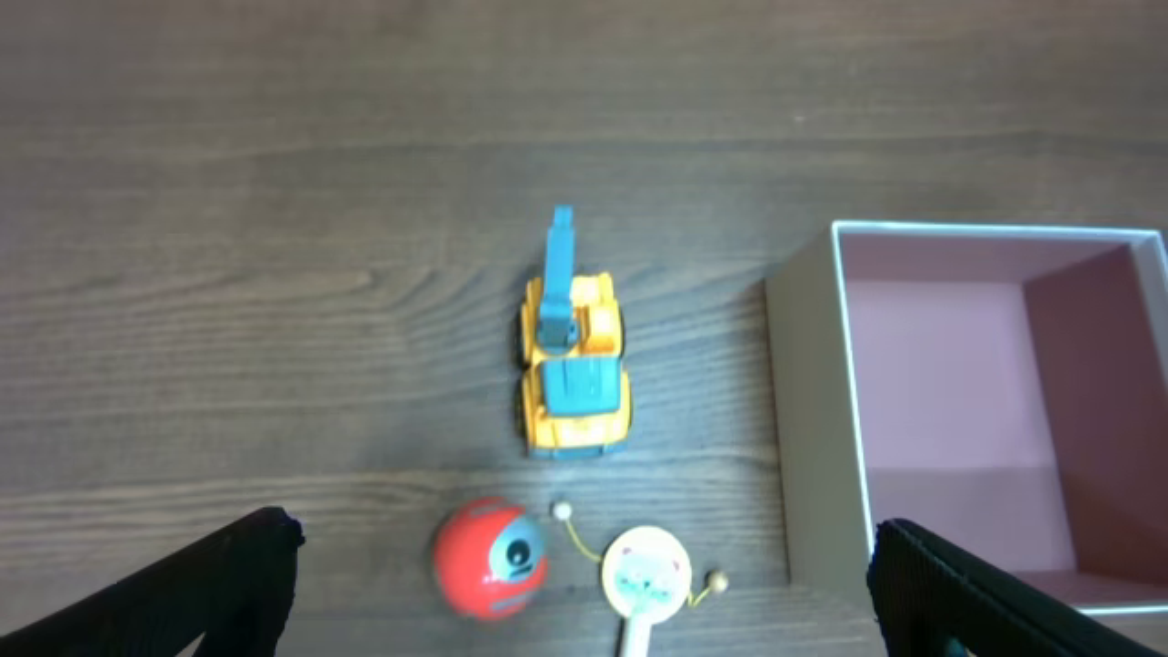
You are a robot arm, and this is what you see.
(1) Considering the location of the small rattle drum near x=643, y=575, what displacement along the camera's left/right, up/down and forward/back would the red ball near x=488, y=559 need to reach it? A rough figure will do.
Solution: 78 millimeters right, 29 millimeters down and 51 millimeters forward
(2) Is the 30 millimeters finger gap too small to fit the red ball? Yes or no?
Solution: Yes
